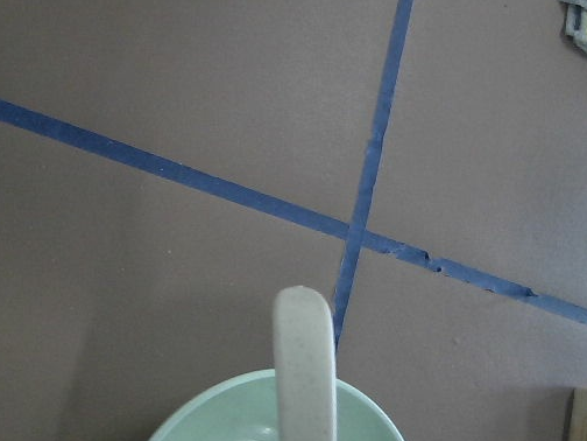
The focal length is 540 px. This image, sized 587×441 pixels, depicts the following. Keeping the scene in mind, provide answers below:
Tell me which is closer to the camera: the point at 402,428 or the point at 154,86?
the point at 154,86

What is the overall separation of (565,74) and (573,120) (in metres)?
0.033

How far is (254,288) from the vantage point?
0.284 m

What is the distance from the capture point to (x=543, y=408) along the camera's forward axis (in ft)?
1.130

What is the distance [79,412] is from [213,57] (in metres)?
0.192

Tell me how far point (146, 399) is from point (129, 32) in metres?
0.185

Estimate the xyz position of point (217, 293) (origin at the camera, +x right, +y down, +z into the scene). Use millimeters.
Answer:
(-39, 37, 276)

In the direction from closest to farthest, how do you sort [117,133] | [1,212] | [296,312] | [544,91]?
1. [296,312]
2. [1,212]
3. [117,133]
4. [544,91]

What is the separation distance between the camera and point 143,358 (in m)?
0.257

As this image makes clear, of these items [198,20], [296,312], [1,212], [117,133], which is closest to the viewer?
[296,312]

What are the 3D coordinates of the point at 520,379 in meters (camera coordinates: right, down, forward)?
(0.141, 0.099, 0.341)

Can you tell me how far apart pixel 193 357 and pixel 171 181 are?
0.090 meters

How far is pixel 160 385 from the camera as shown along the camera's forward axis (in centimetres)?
25.8

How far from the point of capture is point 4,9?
0.843 ft

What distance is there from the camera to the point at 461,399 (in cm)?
32.3

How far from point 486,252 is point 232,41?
19.9 centimetres

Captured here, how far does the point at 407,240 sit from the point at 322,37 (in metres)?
0.128

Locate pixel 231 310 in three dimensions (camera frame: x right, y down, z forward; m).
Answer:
(-0.032, 0.047, 0.277)

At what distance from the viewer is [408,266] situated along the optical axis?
1.054ft

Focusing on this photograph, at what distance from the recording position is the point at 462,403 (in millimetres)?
323

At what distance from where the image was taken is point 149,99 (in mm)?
277

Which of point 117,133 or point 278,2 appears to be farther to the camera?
point 278,2

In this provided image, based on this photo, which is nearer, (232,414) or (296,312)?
(296,312)
